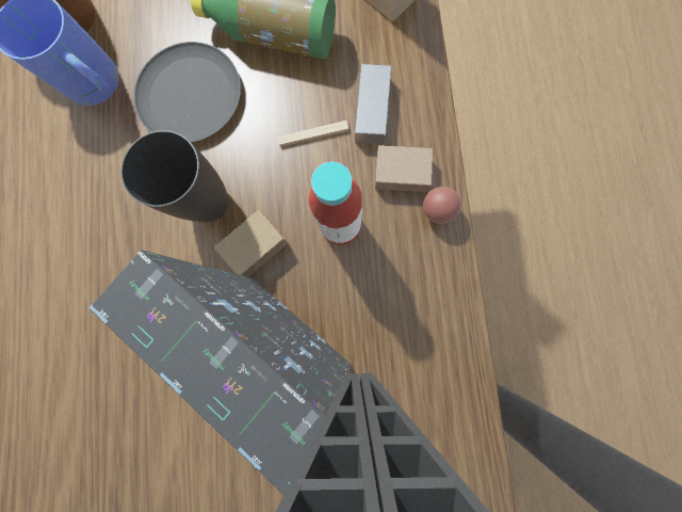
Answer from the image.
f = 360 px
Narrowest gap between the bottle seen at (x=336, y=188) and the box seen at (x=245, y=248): 40 mm
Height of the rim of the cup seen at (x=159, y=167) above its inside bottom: 107 mm
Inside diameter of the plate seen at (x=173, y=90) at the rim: 129 mm
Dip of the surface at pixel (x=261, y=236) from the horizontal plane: 0°
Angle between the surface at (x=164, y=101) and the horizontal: 0°
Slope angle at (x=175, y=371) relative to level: 0°
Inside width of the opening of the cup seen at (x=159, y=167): 68 mm
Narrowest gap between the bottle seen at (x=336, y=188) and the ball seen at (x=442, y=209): 70 mm
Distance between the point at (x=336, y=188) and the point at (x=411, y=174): 156 mm
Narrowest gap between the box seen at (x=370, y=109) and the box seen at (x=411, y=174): 13 mm
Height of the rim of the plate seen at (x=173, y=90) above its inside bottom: 8 mm
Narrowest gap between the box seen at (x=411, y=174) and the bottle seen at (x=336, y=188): 35 mm
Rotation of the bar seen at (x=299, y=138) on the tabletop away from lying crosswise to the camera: 13°
